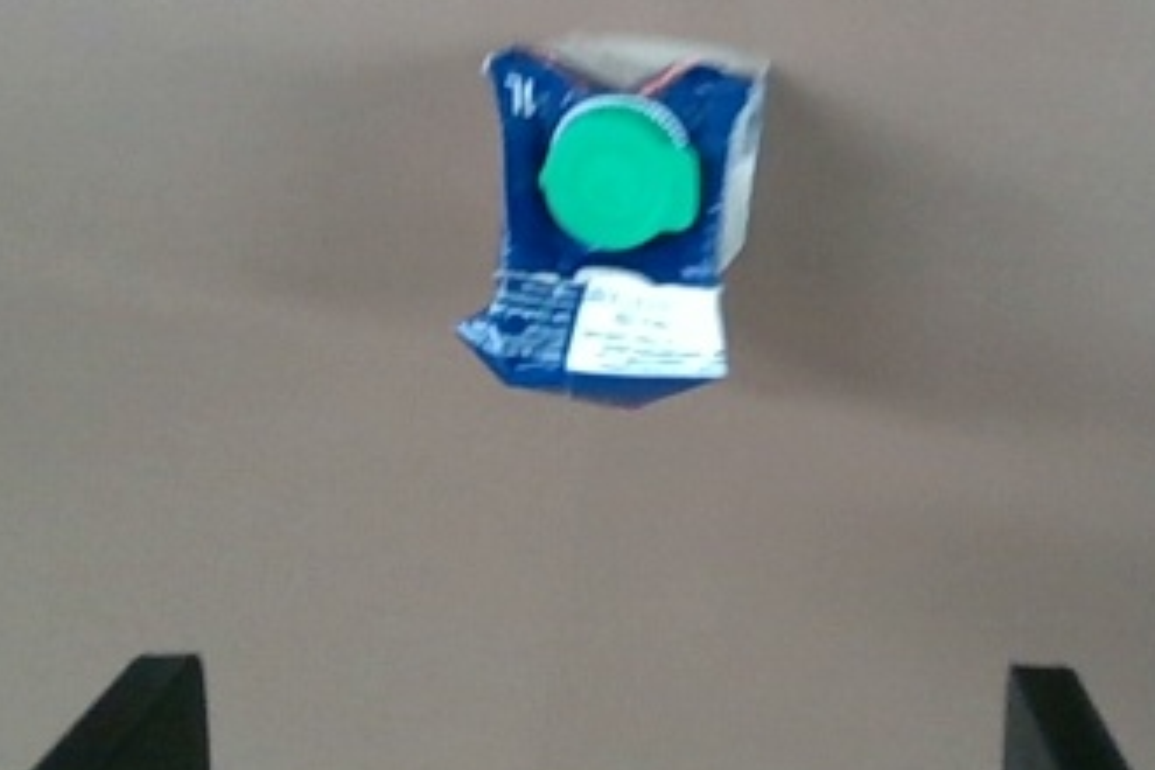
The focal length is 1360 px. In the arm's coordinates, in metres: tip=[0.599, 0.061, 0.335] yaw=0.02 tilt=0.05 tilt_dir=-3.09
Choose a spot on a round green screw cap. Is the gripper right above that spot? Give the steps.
Round green screw cap: at (617, 180)
Where the gripper would land: (687, 393)
Gap right in the image: about -0.015 m
Gap up in the image: about 0.049 m
Image right, in the arm's axes = (cos(yaw), sin(yaw)) = (cos(0.02), sin(0.02)) = (1.000, 0.020)
Image up, in the arm's axes = (-sin(yaw), cos(yaw)) = (-0.020, 1.000)
Move = gap right * image right + gap up * image up = -0.015 * (1.000, 0.020) + 0.049 * (-0.020, 1.000) = (-0.016, 0.049) m
Target = tip + move = (0.599, 0.061) + (-0.016, 0.049) = (0.583, 0.110) m
Distance to move = sqrt((-0.016)^2 + 0.049^2) = 0.052 m
Lined up (within 0.02 m)? 0.052 >= 0.02, so no
